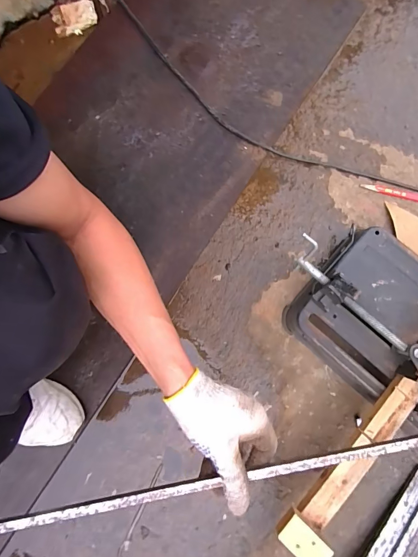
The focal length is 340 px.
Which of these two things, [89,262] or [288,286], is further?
[288,286]

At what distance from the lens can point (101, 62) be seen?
72.9 centimetres

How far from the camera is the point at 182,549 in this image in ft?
2.132

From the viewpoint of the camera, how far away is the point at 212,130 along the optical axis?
69.4 cm

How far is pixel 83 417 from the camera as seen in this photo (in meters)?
0.650

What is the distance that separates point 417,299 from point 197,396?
44.9 cm

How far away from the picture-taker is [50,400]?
2.073 feet

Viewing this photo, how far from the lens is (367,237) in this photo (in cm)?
59.5

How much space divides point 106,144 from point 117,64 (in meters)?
0.185

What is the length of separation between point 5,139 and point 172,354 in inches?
9.96

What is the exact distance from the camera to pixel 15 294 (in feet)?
0.872

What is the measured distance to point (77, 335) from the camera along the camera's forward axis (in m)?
0.316

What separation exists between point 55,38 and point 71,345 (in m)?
0.756

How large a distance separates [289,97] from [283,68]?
68 mm

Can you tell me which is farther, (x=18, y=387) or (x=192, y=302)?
(x=192, y=302)

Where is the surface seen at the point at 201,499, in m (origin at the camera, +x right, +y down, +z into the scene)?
(-0.008, 0.399, 0.650)

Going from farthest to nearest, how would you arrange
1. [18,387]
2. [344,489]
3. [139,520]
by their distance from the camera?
[139,520] > [344,489] > [18,387]

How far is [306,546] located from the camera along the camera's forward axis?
1.707ft

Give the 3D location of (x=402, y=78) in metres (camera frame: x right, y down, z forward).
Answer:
(0.442, -0.458, 0.695)

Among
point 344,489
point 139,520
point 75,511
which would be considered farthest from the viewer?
point 139,520

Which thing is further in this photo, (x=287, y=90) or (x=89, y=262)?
(x=287, y=90)

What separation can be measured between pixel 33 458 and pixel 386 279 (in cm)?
73.1

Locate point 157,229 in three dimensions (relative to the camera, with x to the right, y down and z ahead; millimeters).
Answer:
(-101, -105, 697)
